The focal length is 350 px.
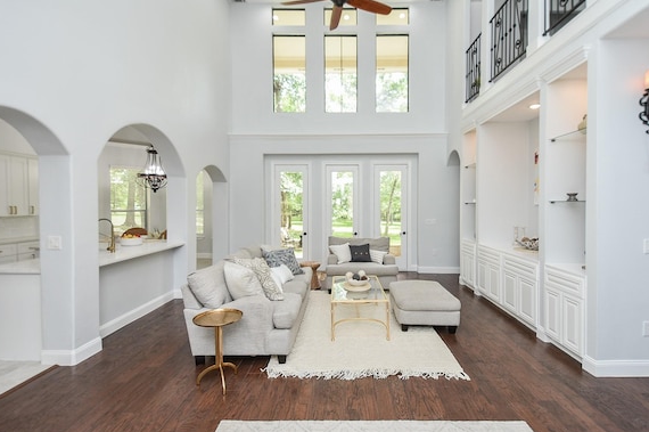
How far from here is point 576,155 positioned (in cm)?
381

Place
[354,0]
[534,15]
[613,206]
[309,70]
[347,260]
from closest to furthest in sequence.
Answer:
[613,206], [534,15], [354,0], [347,260], [309,70]

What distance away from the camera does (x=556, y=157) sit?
151 inches

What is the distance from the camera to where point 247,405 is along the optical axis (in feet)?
8.96

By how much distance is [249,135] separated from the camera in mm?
8038

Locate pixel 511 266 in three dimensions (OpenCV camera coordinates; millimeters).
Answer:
(2496, 667, 4664)

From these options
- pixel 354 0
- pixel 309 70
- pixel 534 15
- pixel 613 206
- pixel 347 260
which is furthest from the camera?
pixel 309 70

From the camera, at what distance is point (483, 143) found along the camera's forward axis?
223 inches

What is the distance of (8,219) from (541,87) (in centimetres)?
836

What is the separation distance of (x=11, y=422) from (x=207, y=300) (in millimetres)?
1528

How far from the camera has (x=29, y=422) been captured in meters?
2.55

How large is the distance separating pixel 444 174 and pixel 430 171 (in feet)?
1.04

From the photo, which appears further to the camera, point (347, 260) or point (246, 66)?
point (246, 66)

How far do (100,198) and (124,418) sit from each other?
7.03 meters

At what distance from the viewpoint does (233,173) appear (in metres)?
8.14

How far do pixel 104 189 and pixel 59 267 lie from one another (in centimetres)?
564

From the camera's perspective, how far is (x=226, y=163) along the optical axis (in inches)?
310

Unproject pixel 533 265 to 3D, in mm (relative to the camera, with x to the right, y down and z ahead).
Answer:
(2450, 573, 4098)

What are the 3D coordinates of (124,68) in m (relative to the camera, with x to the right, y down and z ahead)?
(-2.36, -1.73, 4.24)

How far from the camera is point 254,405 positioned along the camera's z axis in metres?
2.73

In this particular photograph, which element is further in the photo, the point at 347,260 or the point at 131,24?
the point at 347,260

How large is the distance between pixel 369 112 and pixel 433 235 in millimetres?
3151

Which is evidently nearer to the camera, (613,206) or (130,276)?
(613,206)
